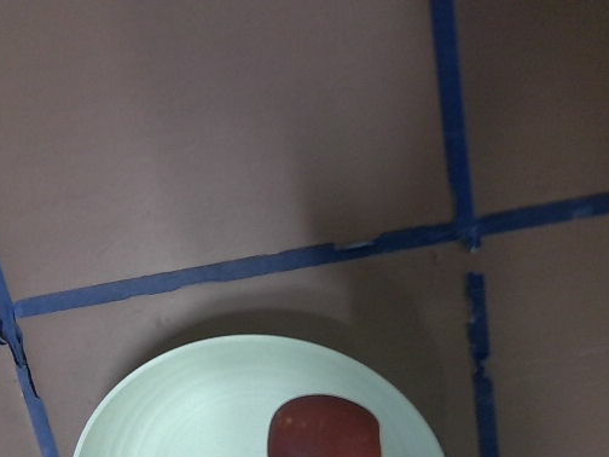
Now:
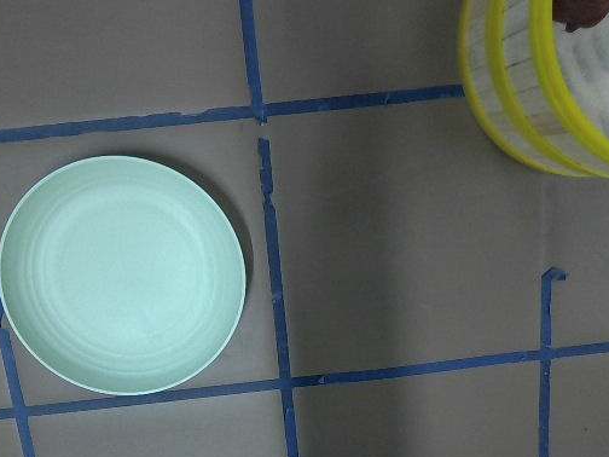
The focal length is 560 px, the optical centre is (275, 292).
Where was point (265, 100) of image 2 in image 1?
[478, 211]
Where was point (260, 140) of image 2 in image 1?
[468, 276]
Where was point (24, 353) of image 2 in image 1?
out of view
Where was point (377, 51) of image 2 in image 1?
out of view
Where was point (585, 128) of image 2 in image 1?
out of view
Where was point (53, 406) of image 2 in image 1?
out of view
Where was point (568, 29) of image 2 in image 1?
out of view
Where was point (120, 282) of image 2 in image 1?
out of view
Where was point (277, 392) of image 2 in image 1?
out of view
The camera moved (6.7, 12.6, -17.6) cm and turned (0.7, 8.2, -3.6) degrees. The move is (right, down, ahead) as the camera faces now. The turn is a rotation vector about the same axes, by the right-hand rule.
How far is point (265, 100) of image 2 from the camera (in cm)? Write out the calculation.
In image 1: (478, 211)
Lens distortion: small
Without the rotation = (478, 211) rotated by (-0.7, -8.2, 3.6) degrees = (395, 231)
Parallax in y = 231 - 100 = 131 px
Pixels from centre = 231 - 292 = -61 px
Depth = (focal length * move down - pixels from centre * move ahead) / parallax = (560 * 12.6 - (-61) * (-17.6)) / 131 = (7056 - 1073.6) / 131 = 5982.4 / 131 = 45.7 cm
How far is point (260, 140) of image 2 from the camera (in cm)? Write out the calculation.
In image 1: (468, 276)
Lens distortion: small
Without the rotation = (468, 276) rotated by (-0.7, -8.2, 3.6) degrees = (382, 293)
Parallax in y = 293 - 140 = 153 px
Pixels from centre = 293 - 292 = 1 px
Depth = (focal length * move down - pixels from centre * move ahead) / parallax = (560 * 12.6 - 1 * (-17.6)) / 153 = (7056 - (-17.6)) / 153 = 7073.6 / 153 = 46.2 cm
